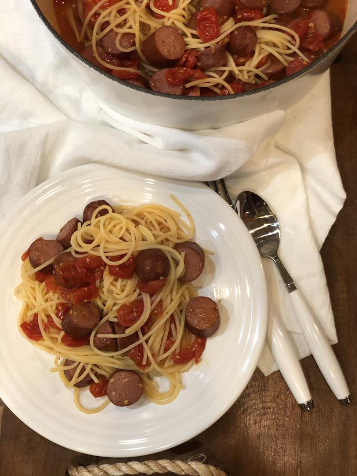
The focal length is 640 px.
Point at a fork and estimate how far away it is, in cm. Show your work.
Location: (278, 335)
Opposite edges: (217, 180), (306, 411)
Size in the image = √((306 - 217)² + (411 - 180)²) = 248 px
True size ≈ 21.0 cm
Depth = focal length × true size / size in the image = 640 × 21.0 / 248 = 54.2 cm
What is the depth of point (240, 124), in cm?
50.6
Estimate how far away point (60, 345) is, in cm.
55.1
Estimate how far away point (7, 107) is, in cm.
57.0
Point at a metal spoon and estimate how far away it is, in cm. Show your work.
Location: (302, 308)
Opposite edges: (245, 191), (348, 403)
Size in the image = √((348 - 245)² + (403 - 191)²) = 236 px
True size ≈ 20.5 cm
Depth = focal length × true size / size in the image = 640 × 20.5 / 236 = 55.6 cm
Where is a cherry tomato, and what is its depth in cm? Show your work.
Location: (208, 24)
Opposite edges: (206, 41), (209, 6)
Size in the image = √((209 - 206)² + (41 - 6)²) = 35 px
True size ≈ 2.6 cm
Depth = focal length × true size / size in the image = 640 × 2.6 / 35 = 47.5 cm
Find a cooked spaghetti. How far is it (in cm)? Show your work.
Location: (116, 298)
Opposite edges: (91, 412), (138, 206)
Size in the image = √((138 - 91)² + (412 - 206)²) = 211 px
True size ≈ 18.3 cm
Depth = focal length × true size / size in the image = 640 × 18.3 / 211 = 55.5 cm
